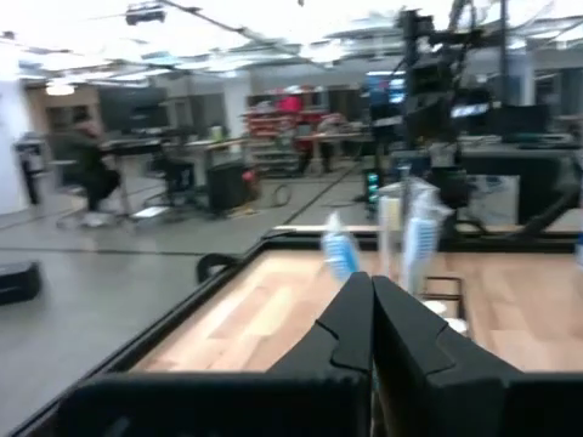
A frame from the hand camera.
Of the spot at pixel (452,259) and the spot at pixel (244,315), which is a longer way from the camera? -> the spot at pixel (452,259)
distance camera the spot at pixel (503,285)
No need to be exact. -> 638 millimetres
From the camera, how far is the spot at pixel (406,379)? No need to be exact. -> 69 millimetres
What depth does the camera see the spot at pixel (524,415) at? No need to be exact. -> 34 millimetres
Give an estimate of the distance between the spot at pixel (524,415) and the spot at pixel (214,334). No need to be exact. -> 587 millimetres
